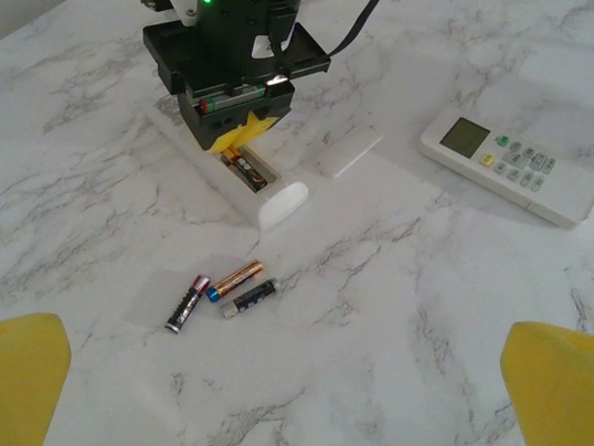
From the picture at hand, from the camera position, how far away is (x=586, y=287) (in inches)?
11.61

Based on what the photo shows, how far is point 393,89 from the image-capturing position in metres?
0.402

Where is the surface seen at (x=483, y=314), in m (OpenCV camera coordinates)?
(0.121, 0.059, 0.287)

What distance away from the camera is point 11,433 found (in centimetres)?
7.8

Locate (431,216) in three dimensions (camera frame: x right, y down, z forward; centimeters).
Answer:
(10.0, -0.5, 32.8)

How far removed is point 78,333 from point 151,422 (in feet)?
0.263

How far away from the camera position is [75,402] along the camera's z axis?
264 mm

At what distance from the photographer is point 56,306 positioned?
0.977ft

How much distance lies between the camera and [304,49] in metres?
0.274

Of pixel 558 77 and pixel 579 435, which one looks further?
pixel 558 77

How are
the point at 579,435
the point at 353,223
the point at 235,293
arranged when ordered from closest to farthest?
the point at 579,435 < the point at 235,293 < the point at 353,223

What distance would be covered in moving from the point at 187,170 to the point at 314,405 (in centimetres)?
20.8

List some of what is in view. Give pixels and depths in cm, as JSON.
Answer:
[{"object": "open remote", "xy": [261, 192], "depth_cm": 31.7}, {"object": "cover", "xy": [343, 151], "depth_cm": 36.0}]

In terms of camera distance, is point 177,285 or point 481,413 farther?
point 177,285

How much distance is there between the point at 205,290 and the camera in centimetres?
29.5

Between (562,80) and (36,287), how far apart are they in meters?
0.481

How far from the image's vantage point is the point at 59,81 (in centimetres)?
42.6

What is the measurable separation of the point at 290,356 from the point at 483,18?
40.7 centimetres
